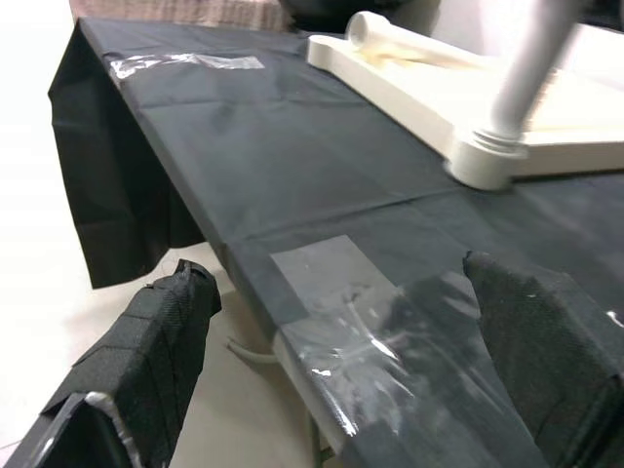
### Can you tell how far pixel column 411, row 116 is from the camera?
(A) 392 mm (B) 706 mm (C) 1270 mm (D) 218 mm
A

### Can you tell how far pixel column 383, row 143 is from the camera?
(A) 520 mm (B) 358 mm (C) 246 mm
B

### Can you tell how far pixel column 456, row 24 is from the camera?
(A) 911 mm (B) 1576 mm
A

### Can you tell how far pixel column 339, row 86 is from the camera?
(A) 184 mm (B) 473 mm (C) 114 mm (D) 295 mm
B

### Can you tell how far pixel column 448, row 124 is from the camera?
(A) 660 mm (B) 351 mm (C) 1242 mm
B

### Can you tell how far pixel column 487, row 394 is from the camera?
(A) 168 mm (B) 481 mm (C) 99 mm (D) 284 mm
A

